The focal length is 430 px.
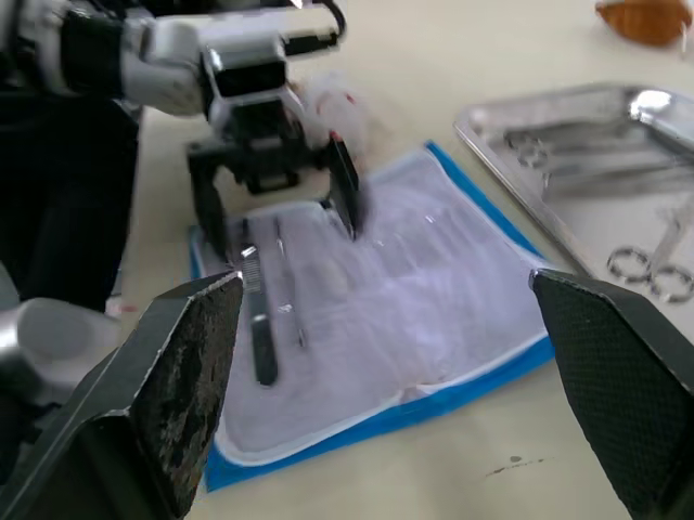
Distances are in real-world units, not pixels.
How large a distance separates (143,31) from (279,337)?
225 mm

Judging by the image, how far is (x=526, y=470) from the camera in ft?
0.54

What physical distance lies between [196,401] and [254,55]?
20.0 cm

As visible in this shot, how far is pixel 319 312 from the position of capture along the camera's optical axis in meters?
0.22

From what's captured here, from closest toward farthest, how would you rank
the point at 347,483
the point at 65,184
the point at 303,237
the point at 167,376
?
the point at 167,376
the point at 347,483
the point at 303,237
the point at 65,184

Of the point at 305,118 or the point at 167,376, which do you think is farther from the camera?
the point at 305,118

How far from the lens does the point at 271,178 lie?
0.28 m

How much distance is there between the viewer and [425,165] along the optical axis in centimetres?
29.8

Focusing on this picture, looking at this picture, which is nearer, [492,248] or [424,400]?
[424,400]

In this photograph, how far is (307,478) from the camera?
0.16 metres

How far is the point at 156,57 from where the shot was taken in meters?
0.28

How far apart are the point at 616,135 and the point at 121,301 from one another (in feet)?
1.29

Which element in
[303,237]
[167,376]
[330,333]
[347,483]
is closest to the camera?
[167,376]

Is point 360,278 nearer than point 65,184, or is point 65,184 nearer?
point 360,278

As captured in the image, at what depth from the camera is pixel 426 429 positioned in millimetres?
177

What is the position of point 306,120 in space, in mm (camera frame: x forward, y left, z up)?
(275, 26, 88)

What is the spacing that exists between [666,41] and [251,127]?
51.7 cm

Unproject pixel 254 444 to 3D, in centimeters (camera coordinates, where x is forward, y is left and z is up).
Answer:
(16.9, 3.7, -7.6)

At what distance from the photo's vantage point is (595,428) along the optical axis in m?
0.08

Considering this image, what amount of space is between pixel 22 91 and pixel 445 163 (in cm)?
30.9

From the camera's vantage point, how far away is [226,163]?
0.26m

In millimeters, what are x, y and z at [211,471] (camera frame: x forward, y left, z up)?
(163, 52, -84)

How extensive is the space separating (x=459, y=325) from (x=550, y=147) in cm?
20.8
